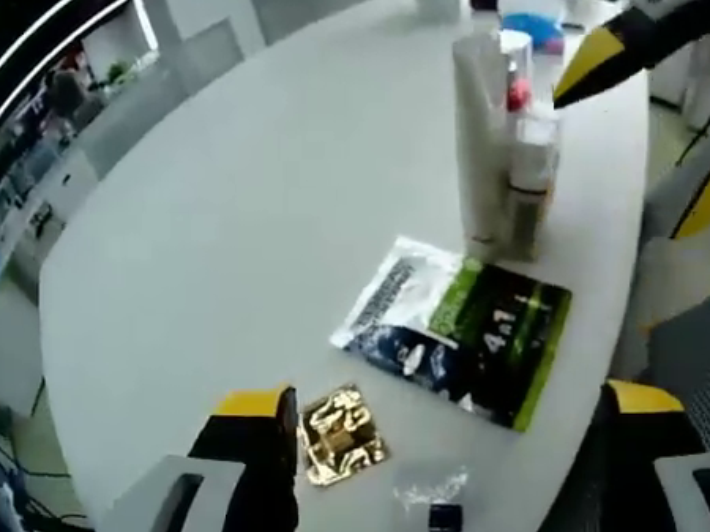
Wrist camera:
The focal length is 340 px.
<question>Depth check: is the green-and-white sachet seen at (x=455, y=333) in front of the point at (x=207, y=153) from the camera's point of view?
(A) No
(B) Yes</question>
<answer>B</answer>
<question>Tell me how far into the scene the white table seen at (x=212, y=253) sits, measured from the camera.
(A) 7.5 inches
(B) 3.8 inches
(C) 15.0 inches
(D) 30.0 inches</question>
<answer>C</answer>
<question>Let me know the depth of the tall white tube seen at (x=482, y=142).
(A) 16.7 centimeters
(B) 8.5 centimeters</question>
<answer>A</answer>
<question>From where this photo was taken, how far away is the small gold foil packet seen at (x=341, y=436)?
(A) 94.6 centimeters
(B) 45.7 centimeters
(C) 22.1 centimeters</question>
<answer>C</answer>
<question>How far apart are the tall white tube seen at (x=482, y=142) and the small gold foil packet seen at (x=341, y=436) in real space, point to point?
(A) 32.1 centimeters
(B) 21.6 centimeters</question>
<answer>B</answer>
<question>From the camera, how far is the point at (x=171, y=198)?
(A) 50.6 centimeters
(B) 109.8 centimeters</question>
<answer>A</answer>
